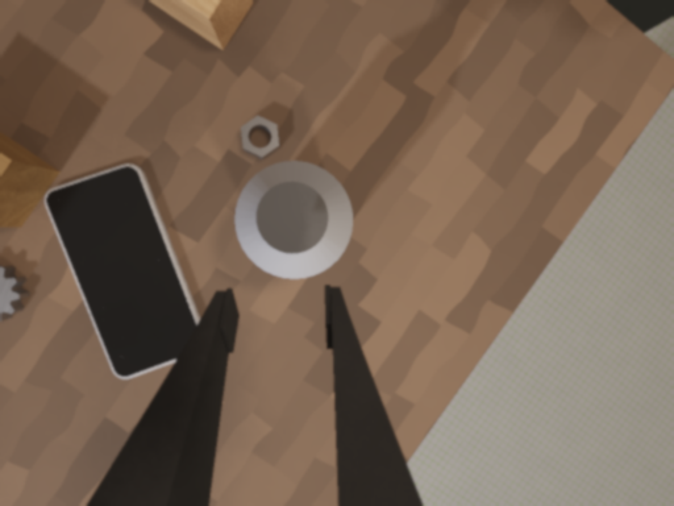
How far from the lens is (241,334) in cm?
32.2

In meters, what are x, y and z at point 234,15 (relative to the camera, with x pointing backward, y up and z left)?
(-0.292, 0.166, 0.071)

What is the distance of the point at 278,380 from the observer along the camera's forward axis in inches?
12.83

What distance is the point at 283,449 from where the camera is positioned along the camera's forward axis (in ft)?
1.081

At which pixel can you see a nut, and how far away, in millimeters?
(254,127), 304 millimeters

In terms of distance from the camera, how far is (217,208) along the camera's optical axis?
315 mm

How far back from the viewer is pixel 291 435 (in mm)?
329

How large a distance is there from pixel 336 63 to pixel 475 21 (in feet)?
0.372

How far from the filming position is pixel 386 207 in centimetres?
32.5

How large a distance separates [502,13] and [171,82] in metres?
0.256

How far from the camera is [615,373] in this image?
1361 millimetres

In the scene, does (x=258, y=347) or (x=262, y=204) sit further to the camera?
(x=258, y=347)

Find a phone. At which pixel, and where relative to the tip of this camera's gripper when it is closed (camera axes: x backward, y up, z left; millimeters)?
(124, 268), offset (-166, 4, 136)

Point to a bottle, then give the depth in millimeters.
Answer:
(294, 219), 174 millimeters

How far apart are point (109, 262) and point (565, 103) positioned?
0.368 m

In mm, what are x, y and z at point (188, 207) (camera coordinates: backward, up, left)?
(-313, 34, 111)

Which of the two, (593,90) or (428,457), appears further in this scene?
(428,457)

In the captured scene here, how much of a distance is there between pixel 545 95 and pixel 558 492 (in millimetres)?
1486

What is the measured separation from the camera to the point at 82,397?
1.033 feet

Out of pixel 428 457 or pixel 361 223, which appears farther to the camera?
pixel 428 457
